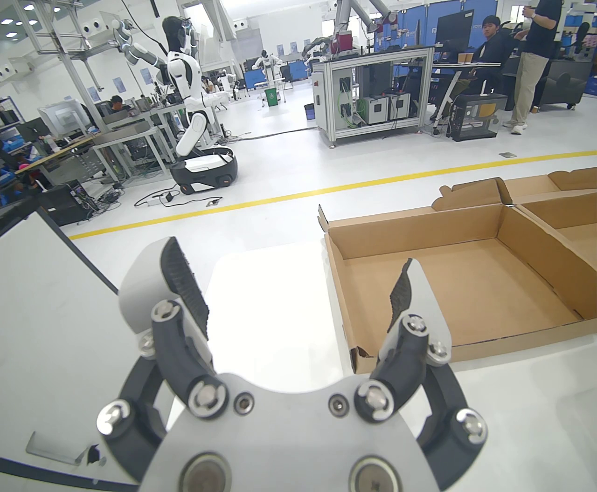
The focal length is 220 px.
Say how far pixel [282, 14] is from pixel [477, 345]. Answer in meters. Just the number. Answer: 7.62
Guess how far pixel [125, 107] is from the lens. Answer in meters. Just the number. Answer: 3.50
Depth of pixel [183, 142] from the viewer? Answer in meters. Just the number. Answer: 2.35
Compare the depth of pixel [157, 238] and pixel [282, 14]. Which is farther? Answer: pixel [282, 14]
